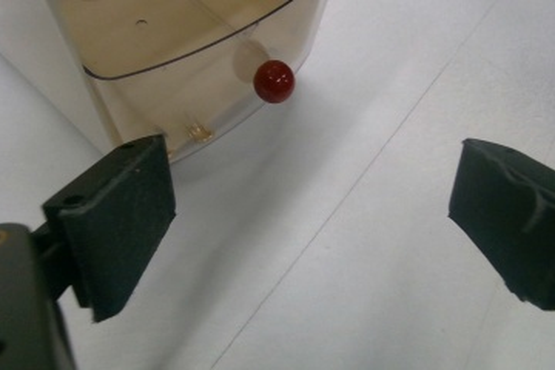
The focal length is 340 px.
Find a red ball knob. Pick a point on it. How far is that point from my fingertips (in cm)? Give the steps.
Where the fingertips would meet: pixel (304, 170), depth ~ 10.8 cm
Red ball knob: pixel (275, 74), depth ~ 13.2 cm
Ahead = object depth - fingertip depth = 13.2 - 10.8 = 2.4 cm
Right of the fingertips ~ -1.1 cm
Down from the fingertips ~ -3.9 cm
Distance = sqrt(ahead**2 + right**2 + down**2) = sqrt(2.4**2 + (-1.1)**2 + (-3.9)**2) = 4.7 cm
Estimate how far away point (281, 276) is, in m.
0.156
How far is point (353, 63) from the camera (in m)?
0.227
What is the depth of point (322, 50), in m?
0.227
